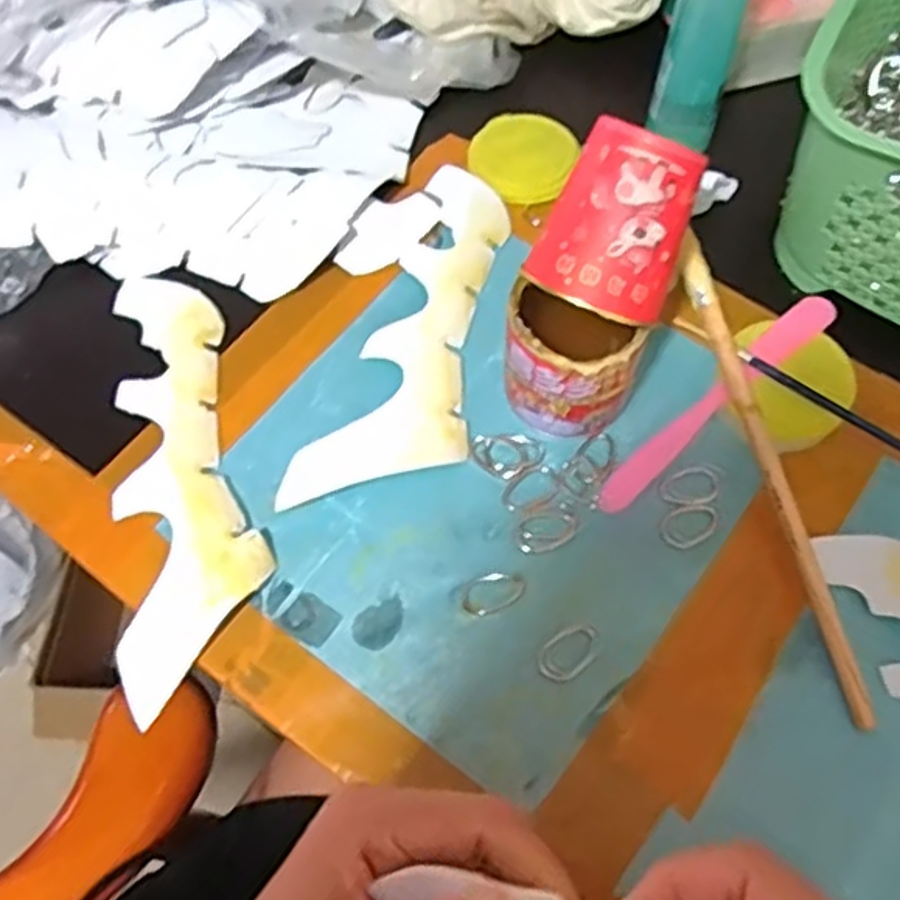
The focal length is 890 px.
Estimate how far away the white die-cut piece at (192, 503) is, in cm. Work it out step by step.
Opposite edges: (132, 277), (149, 727)
Real size: about 22.2 cm
Size in the image = sqrt((149 - 132)^2 + (727 - 277)^2) = 450 px
Depth = focal length * real size / size in the image = 890 * 22.2 / 450 = 43.9 cm
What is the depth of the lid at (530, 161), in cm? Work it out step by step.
Opposite edges: (467, 151), (581, 150)
Real size: about 6.8 cm
Size in the image = sqrt((581 - 467)^2 + (151 - 150)^2) = 114 px
Depth = focal length * real size / size in the image = 890 * 6.8 / 114 = 53.1 cm
